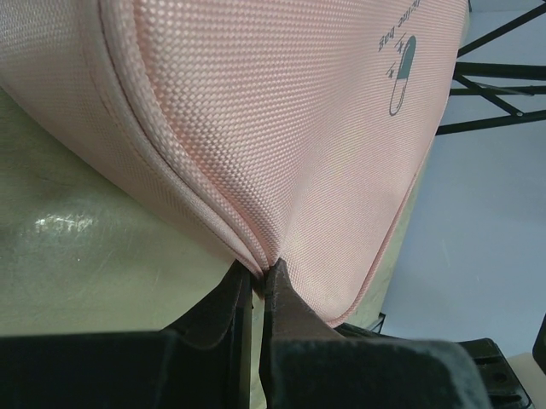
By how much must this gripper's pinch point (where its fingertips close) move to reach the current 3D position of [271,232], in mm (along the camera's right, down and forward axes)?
(6, -16, -30)

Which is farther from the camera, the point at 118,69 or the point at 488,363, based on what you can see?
the point at 488,363

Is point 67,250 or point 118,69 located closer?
point 118,69

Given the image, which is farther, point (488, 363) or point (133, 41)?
point (488, 363)

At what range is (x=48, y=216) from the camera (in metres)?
0.144

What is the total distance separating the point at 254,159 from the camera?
0.331 ft

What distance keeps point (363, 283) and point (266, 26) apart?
174 mm

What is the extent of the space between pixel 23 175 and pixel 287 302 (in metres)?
0.120

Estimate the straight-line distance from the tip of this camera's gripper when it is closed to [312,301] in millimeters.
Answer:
41

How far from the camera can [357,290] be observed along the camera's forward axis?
0.216m

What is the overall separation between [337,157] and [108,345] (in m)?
0.133

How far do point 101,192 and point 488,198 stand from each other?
767 millimetres

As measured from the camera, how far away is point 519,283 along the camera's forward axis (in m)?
0.674

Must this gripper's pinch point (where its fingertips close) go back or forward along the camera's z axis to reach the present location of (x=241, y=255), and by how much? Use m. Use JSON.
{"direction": "back", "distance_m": 0.034}

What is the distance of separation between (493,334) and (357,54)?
2.545 ft

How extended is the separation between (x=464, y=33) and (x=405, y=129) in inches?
27.28

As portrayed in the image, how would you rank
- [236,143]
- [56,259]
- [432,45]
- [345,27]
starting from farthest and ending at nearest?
[432,45] > [56,259] > [345,27] > [236,143]

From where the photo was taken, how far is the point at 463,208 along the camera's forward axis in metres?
0.730

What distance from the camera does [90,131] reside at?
3.85 inches

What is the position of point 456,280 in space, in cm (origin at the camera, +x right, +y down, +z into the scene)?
(39.6, 16.3, 73.3)

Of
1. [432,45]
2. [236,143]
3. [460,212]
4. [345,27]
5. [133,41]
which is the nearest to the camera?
[133,41]

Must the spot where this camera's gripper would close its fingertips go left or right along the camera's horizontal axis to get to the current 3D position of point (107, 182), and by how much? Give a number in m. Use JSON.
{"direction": "left", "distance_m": 0.076}

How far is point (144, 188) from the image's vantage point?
11.0 centimetres

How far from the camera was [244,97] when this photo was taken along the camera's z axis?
0.093 meters

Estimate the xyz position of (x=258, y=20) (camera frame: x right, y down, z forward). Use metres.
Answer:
(-0.005, -0.051, 0.089)

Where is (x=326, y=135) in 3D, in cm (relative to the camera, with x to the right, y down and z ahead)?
(2.0, -2.9, 13.7)

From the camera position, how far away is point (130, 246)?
0.599ft
